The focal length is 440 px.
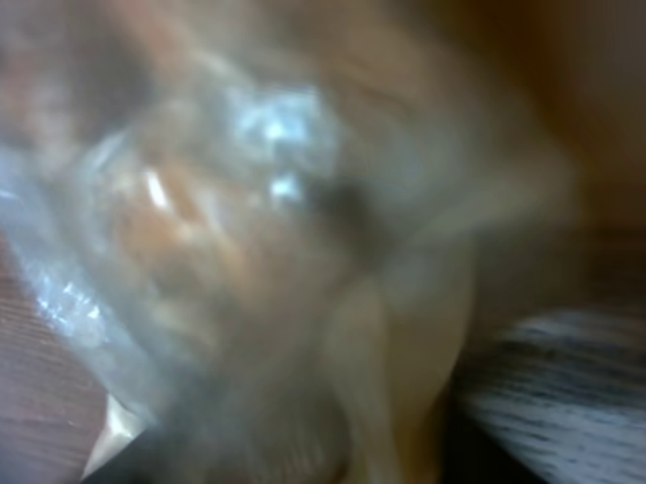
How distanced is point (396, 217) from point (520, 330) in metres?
0.034

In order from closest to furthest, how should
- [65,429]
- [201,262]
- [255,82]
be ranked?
[255,82]
[201,262]
[65,429]

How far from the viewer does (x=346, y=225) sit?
77mm

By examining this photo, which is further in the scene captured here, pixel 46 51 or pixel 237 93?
pixel 46 51

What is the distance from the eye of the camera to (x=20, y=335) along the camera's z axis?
0.189 metres

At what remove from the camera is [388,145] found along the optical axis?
0.227 ft

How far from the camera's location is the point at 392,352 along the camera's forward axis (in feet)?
0.269

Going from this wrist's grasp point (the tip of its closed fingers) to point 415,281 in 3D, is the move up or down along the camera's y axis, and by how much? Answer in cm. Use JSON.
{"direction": "up", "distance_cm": 2.7}

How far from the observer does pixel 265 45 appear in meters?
0.072

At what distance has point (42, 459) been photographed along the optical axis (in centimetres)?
27.2

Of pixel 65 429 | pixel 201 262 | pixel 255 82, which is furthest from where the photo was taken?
pixel 65 429

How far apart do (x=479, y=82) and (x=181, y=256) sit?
0.070 m

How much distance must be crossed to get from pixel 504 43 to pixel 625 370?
0.060m

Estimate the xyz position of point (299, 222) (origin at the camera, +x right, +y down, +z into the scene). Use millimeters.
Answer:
(-4, -4, 80)

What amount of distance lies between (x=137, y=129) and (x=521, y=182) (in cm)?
7.6

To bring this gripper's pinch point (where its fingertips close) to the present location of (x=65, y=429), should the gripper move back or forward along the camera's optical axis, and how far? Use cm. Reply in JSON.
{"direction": "forward", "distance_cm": 13.0}

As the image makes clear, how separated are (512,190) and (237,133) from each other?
0.158 feet

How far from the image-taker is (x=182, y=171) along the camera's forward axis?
0.292 ft

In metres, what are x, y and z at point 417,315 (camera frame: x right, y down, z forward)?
(0.018, 0.014, 0.081)

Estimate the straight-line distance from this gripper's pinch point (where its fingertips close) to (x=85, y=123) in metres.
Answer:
0.083

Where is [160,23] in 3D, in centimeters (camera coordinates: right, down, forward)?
(-3.0, -4.1, 8.0)

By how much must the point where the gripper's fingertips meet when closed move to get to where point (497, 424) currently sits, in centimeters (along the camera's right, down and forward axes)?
(4.0, 0.6, 0.2)

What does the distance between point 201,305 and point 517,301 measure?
67mm

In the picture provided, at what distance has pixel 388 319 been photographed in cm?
8.1

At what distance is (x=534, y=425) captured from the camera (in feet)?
0.302

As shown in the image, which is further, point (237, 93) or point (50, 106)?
point (50, 106)

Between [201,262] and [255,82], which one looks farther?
[201,262]
